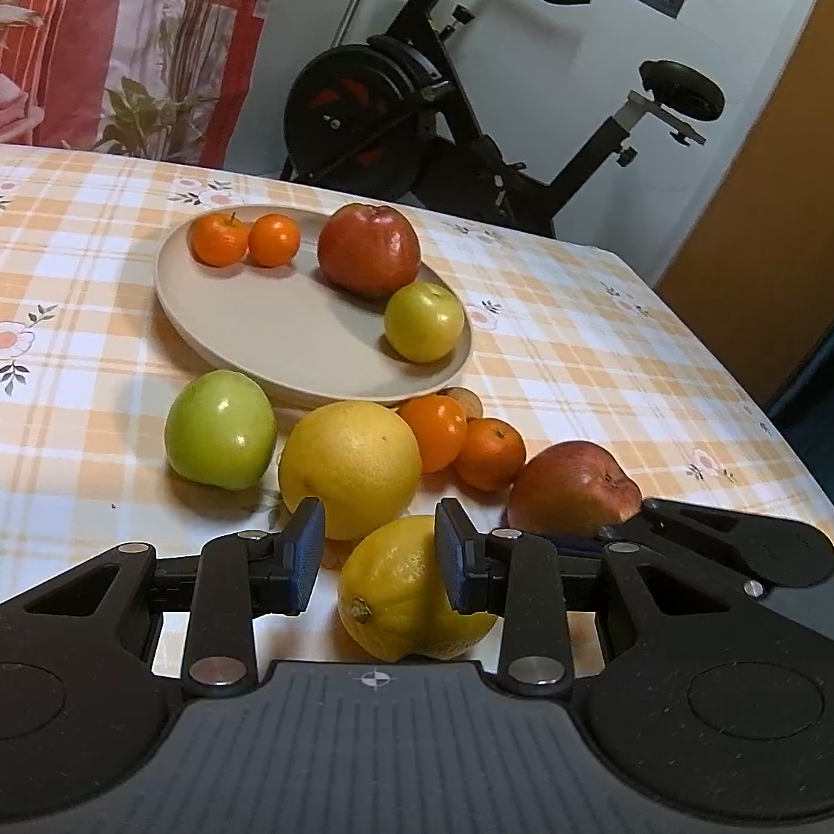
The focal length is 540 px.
Input: Is the green apple at (220, 430) less or more of a hazard to an arm working on the left side of the view than to one on the right?
Output: More
Input: Measured horizontally, which side edge of the photo is a shorter distance from the green apple at (220, 430): right or left?
Output: Left
Input: Suppose two copies of the beige plate at (273, 335) slid sideways at the same speed in opposite directions. Which way, right or left, is the one that exits the photo first going?
Output: Left
Input: If the camera image is displayed rotated a half-turn, which side, right or left, would the red apple at (573, 487) be on relative to the small yellow-green apple at (424, 321)?
Output: Left
